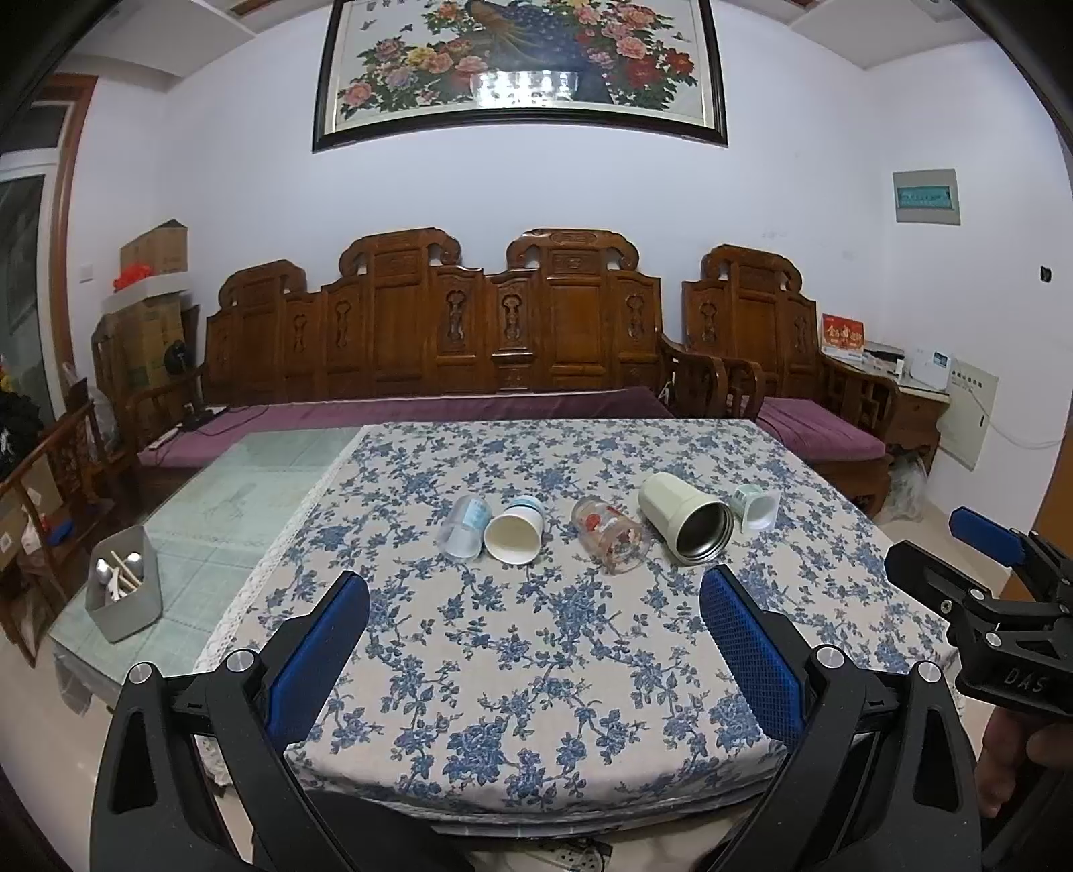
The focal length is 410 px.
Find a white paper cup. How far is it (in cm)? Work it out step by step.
Position in the image: (512, 534)
Edge pixels: (487, 525), (542, 532)
Span in the image = sqrt((542 - 487)^2 + (532 - 525)^2) = 55 px
True span ≈ 6.7 cm
Distance = focal length * true span / span in the image = 410 * 6.7 / 55 = 49.9 cm
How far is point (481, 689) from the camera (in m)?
0.34
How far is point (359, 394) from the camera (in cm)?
157.5
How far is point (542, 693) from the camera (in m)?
0.33
